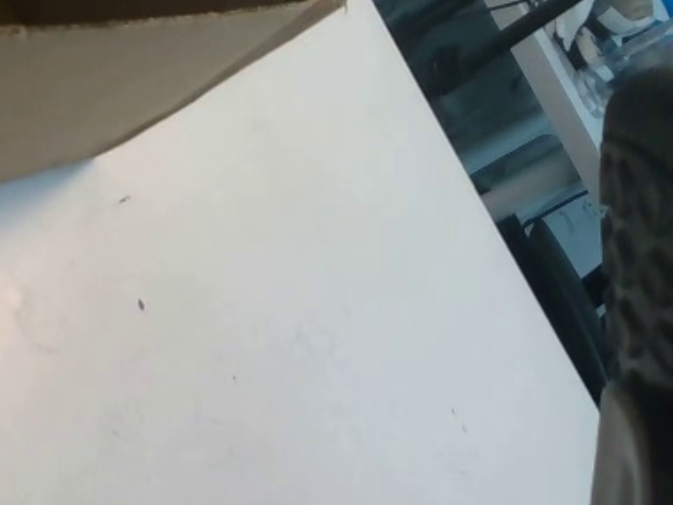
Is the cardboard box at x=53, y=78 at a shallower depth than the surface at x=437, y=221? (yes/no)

Yes

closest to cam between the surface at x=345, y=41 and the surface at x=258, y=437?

The surface at x=258, y=437

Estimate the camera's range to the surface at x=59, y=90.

Roughly 27.6 centimetres

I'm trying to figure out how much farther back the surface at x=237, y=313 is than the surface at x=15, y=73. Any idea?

Roughly 22.1 centimetres

